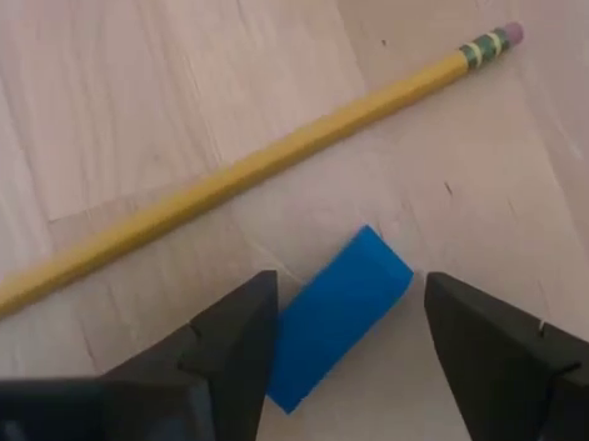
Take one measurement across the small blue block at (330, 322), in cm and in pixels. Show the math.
Real size ~ 1.8 cm
Opposite edges: (299, 292), (354, 345)
Size in pixels = sqrt((354 - 299)**2 + (345 - 292)**2) = 76 px
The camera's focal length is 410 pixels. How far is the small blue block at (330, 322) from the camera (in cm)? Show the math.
Distance from the camera = focal length * real size / size in pixels = 410 * 1.8 / 76 = 9.7 cm
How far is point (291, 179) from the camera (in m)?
0.097
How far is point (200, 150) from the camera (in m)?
0.094
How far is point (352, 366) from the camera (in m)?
0.095
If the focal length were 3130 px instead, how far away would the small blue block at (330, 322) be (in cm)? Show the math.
Distance from the camera = focal length * real size / size in pixels = 3130 * 1.8 / 76 = 74.1 cm
